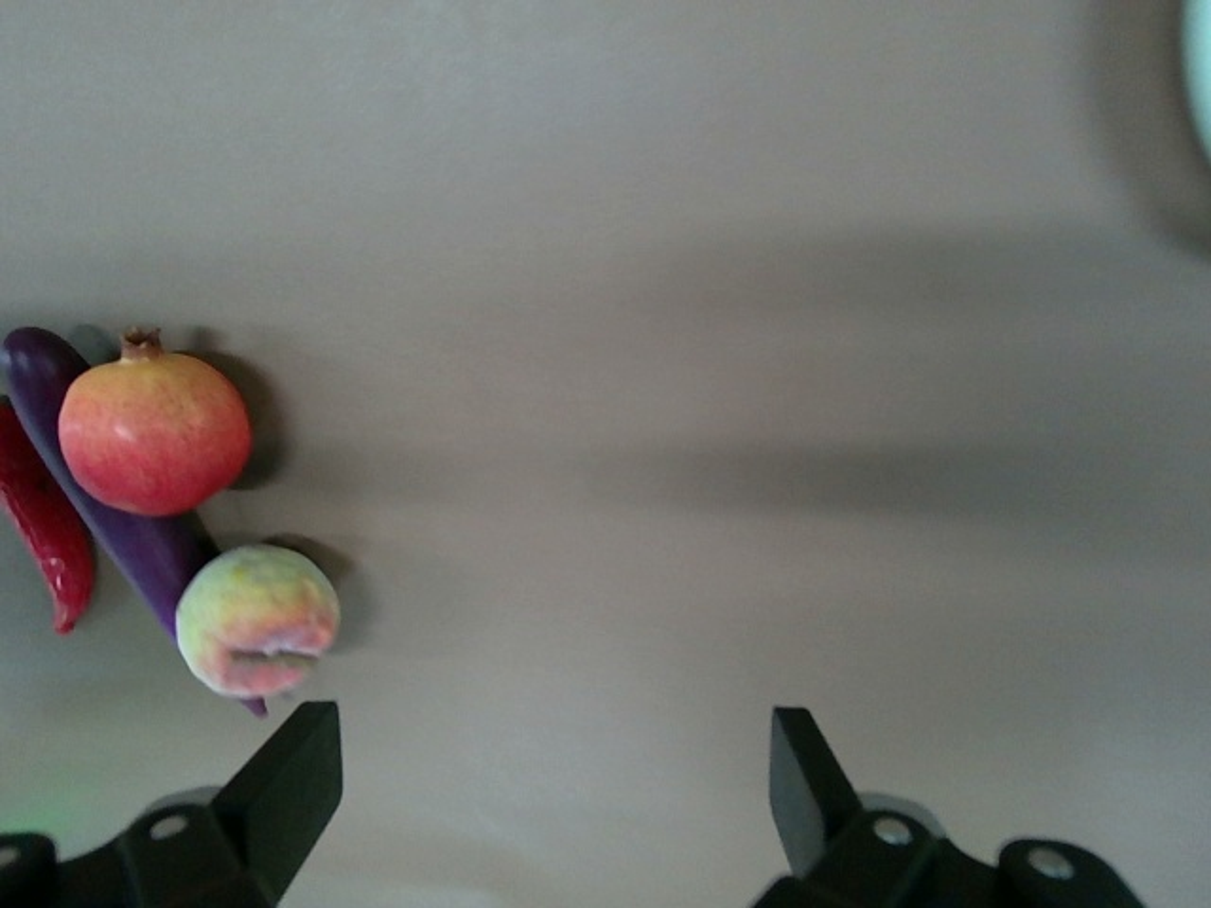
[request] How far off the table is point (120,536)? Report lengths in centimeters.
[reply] It's 3.3 centimeters up.
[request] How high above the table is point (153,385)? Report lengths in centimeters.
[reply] It's 5.1 centimeters up.
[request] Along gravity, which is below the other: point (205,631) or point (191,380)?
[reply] It's point (191,380).
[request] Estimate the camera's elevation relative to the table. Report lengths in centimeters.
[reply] It's 32.5 centimeters up.
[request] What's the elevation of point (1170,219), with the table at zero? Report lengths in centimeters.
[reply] Its height is 0.0 centimeters.
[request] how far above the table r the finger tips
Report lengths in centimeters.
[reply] I'd estimate 20.4 centimeters.
